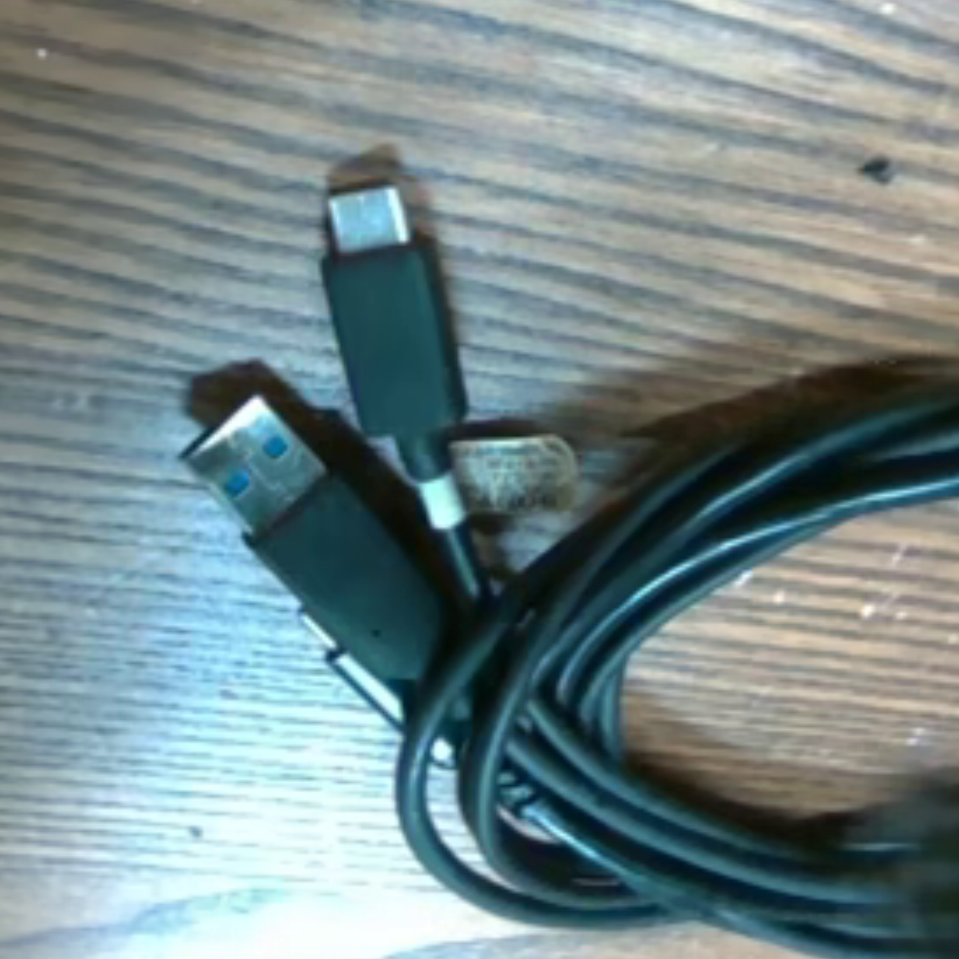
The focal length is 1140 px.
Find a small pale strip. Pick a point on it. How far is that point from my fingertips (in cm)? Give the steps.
Where the fingertips would meet: pixel (409, 819), depth ~ 9.5 cm
Small pale strip: pixel (512, 467), depth ~ 14.2 cm
Forward = object depth - fingertip depth = 14.2 - 9.5 = 4.7 cm
Right of the fingertips ~ 1.2 cm
Down from the fingertips ~ -2.7 cm
Straight-line distance = sqrt(forward**2 + right**2 + down**2) = sqrt(4.7**2 + 1.2**2 + (-2.7)**2) = 5.6 cm
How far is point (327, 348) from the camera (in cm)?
13.3
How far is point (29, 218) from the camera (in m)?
0.123
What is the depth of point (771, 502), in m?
0.139
